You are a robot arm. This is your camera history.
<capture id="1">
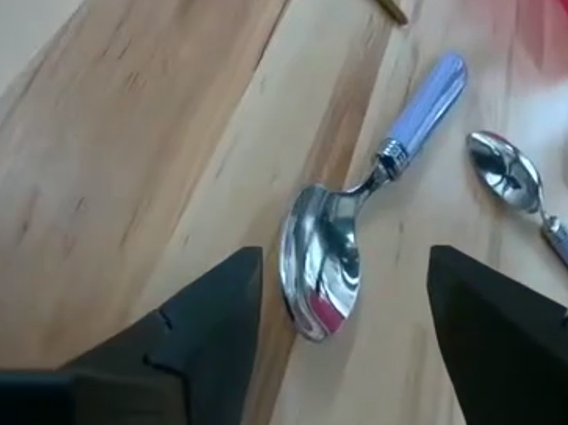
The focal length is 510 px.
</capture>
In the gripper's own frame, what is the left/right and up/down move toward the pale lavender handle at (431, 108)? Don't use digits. right by thirty-seven millimetres, then up by fifteen millimetres
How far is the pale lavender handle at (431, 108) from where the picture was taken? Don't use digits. one hundred ninety-six millimetres
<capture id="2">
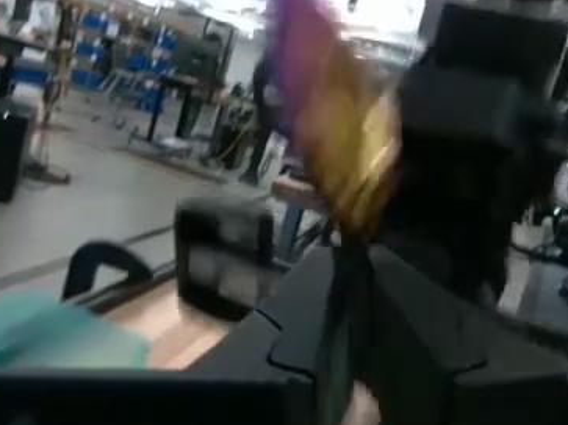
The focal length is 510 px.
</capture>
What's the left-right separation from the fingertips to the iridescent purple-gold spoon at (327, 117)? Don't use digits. left by six millimetres
